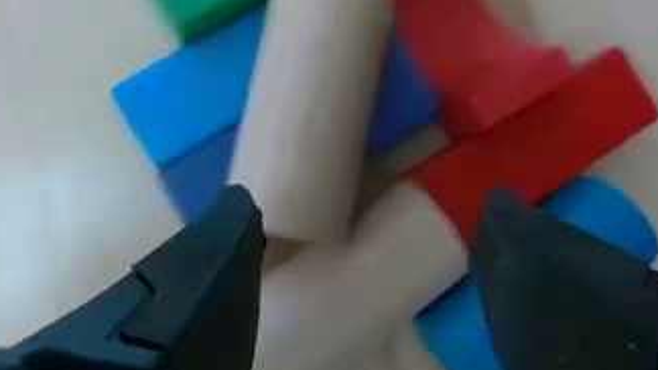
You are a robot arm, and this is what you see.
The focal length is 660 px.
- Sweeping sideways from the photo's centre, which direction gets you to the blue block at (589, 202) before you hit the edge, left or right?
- right
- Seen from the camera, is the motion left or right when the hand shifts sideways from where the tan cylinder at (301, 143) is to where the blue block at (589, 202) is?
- right
